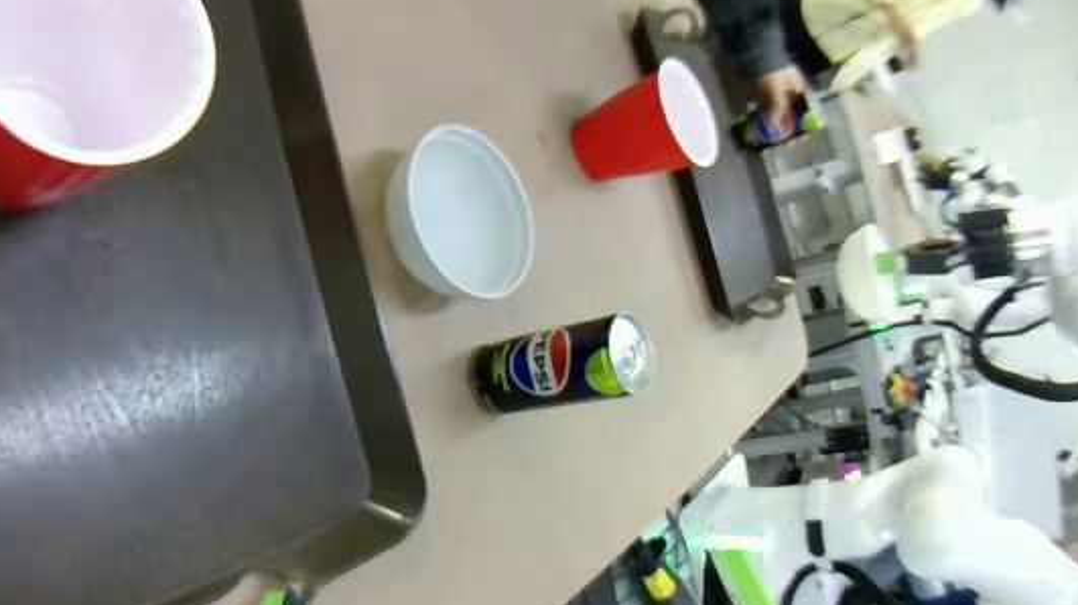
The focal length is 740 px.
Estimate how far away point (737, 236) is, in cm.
85.8
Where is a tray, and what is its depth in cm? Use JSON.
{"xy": [120, 398], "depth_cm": 32.8}
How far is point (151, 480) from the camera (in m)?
0.332
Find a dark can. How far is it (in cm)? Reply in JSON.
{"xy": [599, 358], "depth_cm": 42.9}
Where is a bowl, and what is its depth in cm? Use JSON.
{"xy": [459, 220], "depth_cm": 50.6}
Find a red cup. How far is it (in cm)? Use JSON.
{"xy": [654, 128], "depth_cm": 58.6}
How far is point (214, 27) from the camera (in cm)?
40.2
